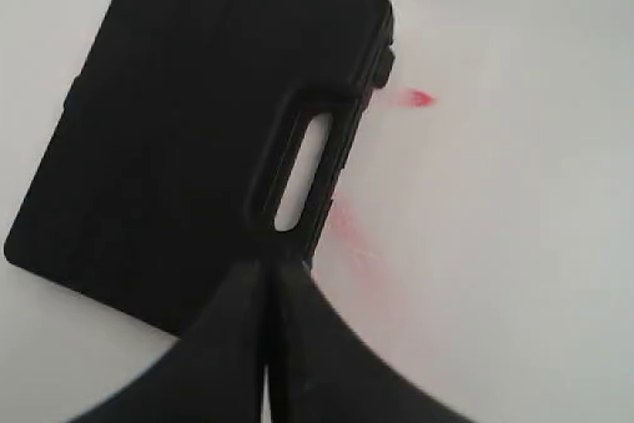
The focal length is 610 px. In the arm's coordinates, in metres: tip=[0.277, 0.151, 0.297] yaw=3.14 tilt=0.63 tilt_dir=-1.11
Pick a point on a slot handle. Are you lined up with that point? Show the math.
Slot handle: at (300, 170)
Spot straight below the gripper: (398, 305)
Gap right in the image: about -0.069 m
Gap up in the image: about 0.097 m
Image right, in the arm's axes = (cos(yaw), sin(yaw)) = (cos(3.14), sin(3.14)) = (-1.000, 0.002)
Image up, in the arm's axes = (-sin(yaw), cos(yaw)) = (-0.002, -1.000)
Move = gap right * image right + gap up * image up = -0.069 * (-1.000, 0.002) + 0.097 * (-0.002, -1.000) = (0.069, -0.097) m
Target = tip + move = (0.277, 0.151) + (0.069, -0.097) = (0.346, 0.054) m
Distance to move = sqrt(0.069^2 + (-0.097)^2) = 0.119 m
Lined up (within 0.02 m)? 0.119 >= 0.02, so no
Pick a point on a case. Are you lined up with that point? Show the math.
Case: at (174, 139)
Spot straight below the gripper: (398, 305)
Gap right in the image: about -0.148 m
Gap up in the image: about 0.114 m
Image right, in the arm's axes = (cos(yaw), sin(yaw)) = (cos(3.14), sin(3.14)) = (-1.000, 0.002)
Image up, in the arm's axes = (-sin(yaw), cos(yaw)) = (-0.002, -1.000)
Move = gap right * image right + gap up * image up = -0.148 * (-1.000, 0.002) + 0.114 * (-0.002, -1.000) = (0.148, -0.114) m
Target = tip + move = (0.277, 0.151) + (0.148, -0.114) = (0.425, 0.037) m
Distance to move = sqrt(0.148^2 + (-0.114)^2) = 0.187 m
Lined up (within 0.02 m)? 0.187 >= 0.02, so no
